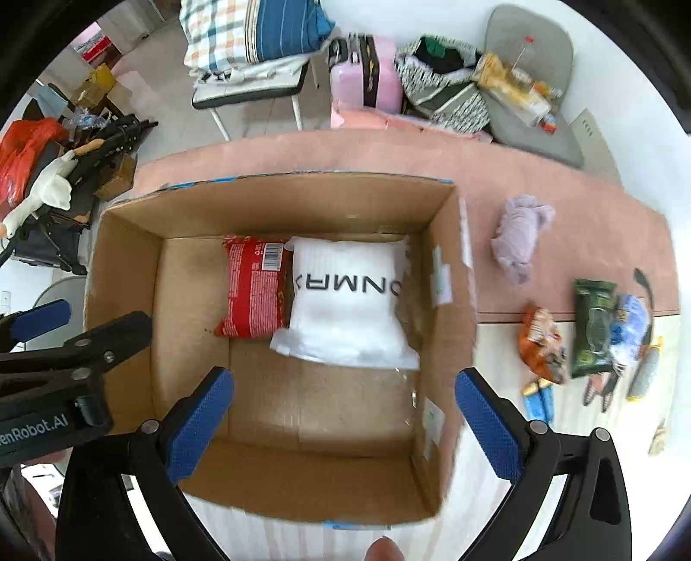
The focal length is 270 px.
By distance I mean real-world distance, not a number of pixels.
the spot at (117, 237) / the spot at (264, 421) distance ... 254 millimetres
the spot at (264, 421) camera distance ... 249 millimetres
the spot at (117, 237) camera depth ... 204 millimetres
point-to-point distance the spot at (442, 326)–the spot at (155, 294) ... 318 millimetres
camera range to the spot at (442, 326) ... 196 millimetres
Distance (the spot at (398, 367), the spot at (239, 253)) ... 179 millimetres
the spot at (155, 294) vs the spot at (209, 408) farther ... the spot at (155, 294)
